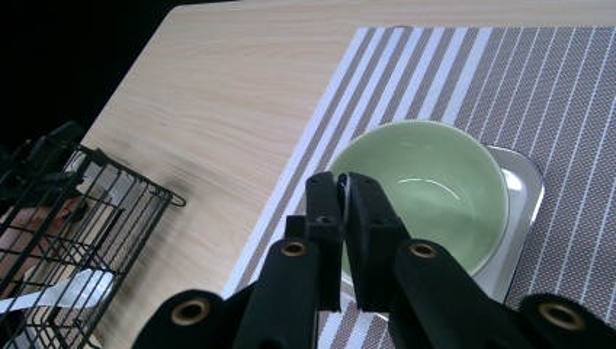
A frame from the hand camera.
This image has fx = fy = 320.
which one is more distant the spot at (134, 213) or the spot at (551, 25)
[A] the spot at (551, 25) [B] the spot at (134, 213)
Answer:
[B]
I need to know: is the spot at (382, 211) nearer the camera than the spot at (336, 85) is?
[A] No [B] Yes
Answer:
[B]
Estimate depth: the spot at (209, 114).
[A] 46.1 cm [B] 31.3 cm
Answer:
[A]
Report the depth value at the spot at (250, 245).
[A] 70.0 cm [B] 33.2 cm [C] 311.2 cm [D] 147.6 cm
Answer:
[B]
